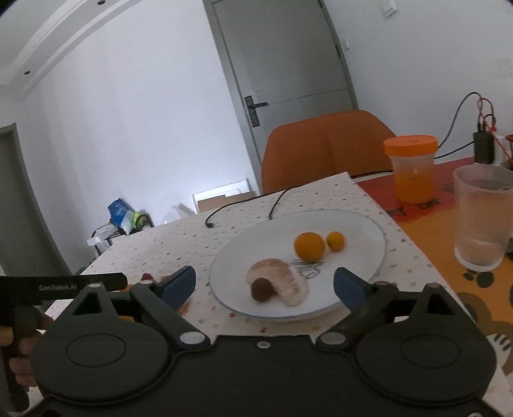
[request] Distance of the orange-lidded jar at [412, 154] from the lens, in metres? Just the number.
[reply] 0.320
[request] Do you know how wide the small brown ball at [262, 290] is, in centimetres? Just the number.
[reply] 2.5
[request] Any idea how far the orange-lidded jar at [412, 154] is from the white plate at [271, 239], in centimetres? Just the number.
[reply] 26.1
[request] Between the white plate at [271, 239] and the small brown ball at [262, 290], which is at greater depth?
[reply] white plate
